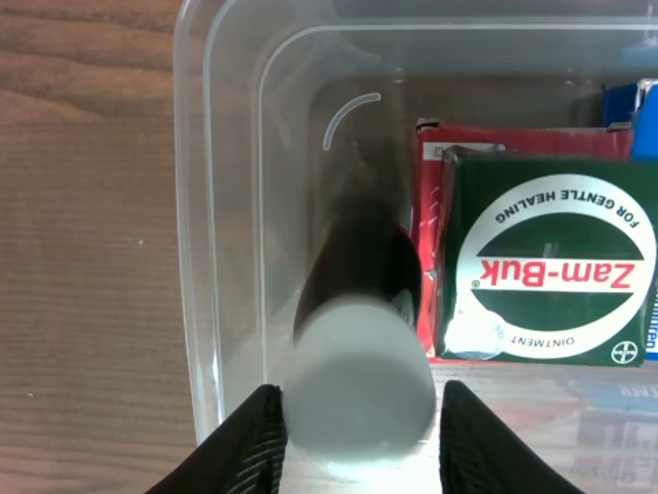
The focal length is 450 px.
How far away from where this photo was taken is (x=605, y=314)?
0.405ft

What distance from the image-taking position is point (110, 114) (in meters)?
0.194

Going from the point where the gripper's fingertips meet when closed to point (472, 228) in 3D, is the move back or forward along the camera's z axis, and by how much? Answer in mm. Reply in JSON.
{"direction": "forward", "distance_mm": 25}

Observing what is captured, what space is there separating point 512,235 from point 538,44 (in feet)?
0.314

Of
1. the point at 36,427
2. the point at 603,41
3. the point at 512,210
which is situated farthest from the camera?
the point at 36,427

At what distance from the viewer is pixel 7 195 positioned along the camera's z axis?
207mm

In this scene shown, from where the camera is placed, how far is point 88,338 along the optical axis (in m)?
0.218

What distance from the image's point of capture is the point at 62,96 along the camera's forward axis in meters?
0.194

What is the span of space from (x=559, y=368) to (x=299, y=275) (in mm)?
125

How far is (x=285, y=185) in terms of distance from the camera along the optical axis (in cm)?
19.2

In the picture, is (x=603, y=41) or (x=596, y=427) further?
(x=596, y=427)

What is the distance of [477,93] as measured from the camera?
0.175 m

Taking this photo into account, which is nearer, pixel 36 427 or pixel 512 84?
pixel 512 84

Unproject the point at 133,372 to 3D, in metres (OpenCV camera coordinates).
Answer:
(-0.094, 0.061, 0.219)

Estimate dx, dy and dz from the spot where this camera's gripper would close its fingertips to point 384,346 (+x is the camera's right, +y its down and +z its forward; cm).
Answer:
(0.6, -1.5, -1.2)

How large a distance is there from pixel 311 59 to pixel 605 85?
11.6 centimetres

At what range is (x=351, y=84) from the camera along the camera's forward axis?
18.0 cm

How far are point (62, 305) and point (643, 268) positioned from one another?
0.235 meters

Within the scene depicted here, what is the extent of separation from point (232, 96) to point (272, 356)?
0.116m

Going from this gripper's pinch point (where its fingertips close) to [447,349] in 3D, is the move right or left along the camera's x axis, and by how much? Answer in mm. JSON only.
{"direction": "right", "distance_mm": 32}

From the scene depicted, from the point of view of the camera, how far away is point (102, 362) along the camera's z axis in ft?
0.721

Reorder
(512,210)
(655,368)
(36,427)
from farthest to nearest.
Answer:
(36,427), (655,368), (512,210)

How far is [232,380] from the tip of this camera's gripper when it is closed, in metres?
0.133

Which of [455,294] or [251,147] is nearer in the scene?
[455,294]

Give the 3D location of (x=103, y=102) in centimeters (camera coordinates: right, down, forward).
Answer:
(-9.5, -6.1, 19.3)

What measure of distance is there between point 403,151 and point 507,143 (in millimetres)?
51

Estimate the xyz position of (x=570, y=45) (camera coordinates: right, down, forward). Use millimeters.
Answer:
(94, -78, 166)
